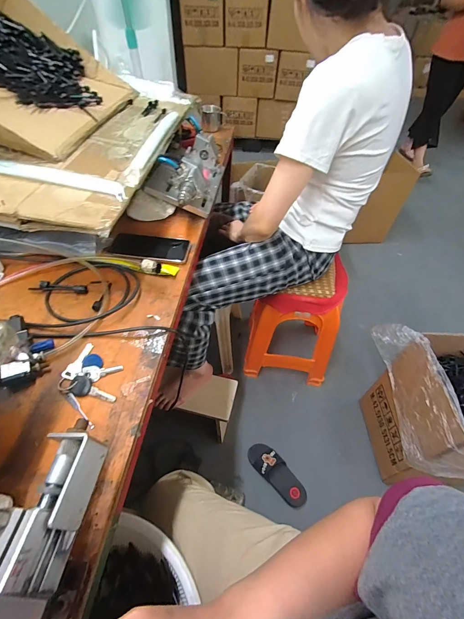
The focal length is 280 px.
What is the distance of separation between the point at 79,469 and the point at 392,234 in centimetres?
204.6

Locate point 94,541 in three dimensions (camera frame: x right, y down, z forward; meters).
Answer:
(-0.147, 0.248, 0.299)

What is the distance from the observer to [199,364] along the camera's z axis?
87.6 centimetres

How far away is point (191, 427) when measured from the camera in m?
1.03

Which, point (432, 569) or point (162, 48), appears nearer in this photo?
point (432, 569)

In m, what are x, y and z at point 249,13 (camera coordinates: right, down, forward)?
(0.123, -2.121, 2.091)

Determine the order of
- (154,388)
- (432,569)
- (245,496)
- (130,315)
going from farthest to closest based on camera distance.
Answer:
(245,496), (130,315), (154,388), (432,569)

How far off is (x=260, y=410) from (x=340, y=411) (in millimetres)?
318

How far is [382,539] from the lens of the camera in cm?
23.8

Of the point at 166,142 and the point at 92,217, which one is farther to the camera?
the point at 166,142

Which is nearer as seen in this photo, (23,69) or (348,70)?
(348,70)

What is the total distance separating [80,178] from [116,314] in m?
0.26

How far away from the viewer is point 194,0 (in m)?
2.04

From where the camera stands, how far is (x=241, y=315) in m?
1.40

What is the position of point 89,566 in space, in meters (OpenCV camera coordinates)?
(-0.145, 0.262, 0.285)

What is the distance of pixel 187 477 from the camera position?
594 mm

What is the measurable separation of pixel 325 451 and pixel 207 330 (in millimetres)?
676

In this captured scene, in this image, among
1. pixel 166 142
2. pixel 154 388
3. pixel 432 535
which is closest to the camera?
pixel 432 535

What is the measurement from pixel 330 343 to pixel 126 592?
0.84 m

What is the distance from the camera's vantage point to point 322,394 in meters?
1.18

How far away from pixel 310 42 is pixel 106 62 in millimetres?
1803

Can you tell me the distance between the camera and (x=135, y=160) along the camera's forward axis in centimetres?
58.2

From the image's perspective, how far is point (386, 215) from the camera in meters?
1.81
